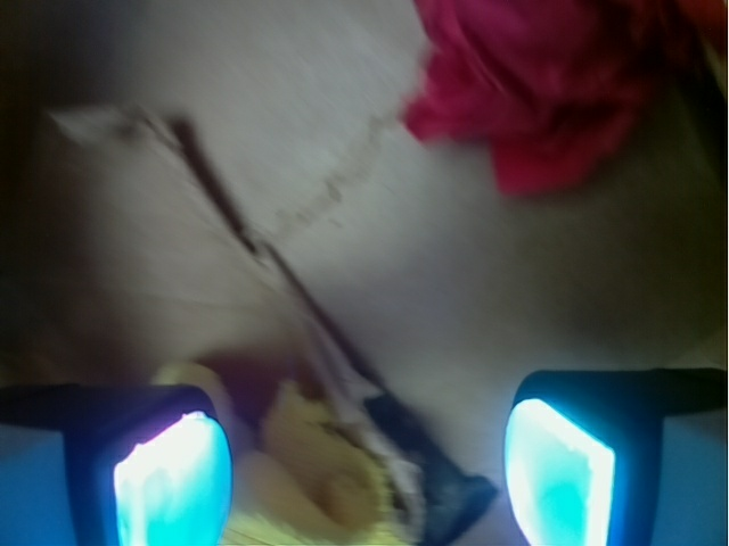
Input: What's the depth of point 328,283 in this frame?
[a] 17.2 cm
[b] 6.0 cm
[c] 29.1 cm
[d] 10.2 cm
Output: [d]
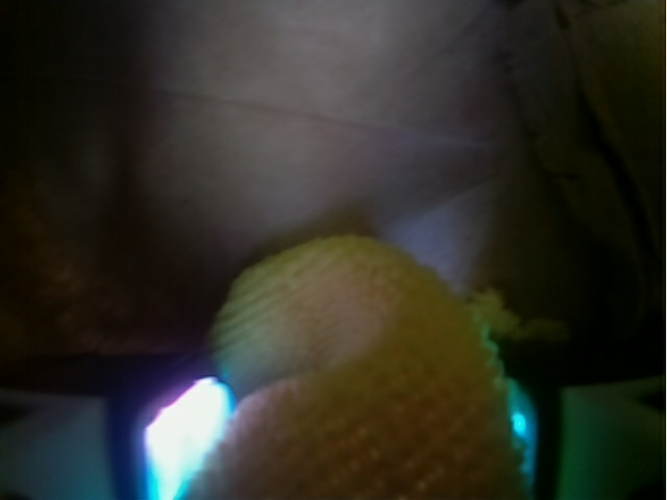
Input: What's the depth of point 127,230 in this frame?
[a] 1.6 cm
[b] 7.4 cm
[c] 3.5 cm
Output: [b]
